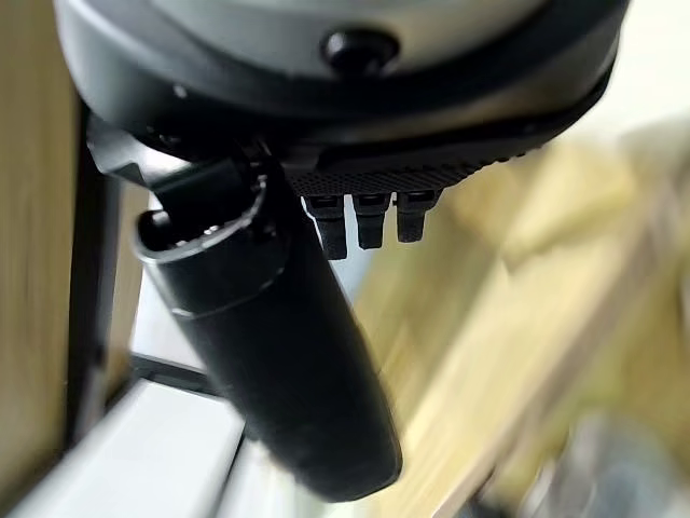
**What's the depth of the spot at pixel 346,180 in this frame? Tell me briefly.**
The spot at pixel 346,180 has a depth from the camera of 70 millimetres.

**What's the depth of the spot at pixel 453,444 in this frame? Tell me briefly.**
The spot at pixel 453,444 has a depth from the camera of 220 millimetres.

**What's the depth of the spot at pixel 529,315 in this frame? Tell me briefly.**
The spot at pixel 529,315 has a depth from the camera of 217 millimetres.

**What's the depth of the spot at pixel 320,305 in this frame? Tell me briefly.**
The spot at pixel 320,305 has a depth from the camera of 60 millimetres.

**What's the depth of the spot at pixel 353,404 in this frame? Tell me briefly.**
The spot at pixel 353,404 has a depth from the camera of 70 millimetres.

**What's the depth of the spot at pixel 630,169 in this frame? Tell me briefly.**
The spot at pixel 630,169 has a depth from the camera of 173 millimetres.

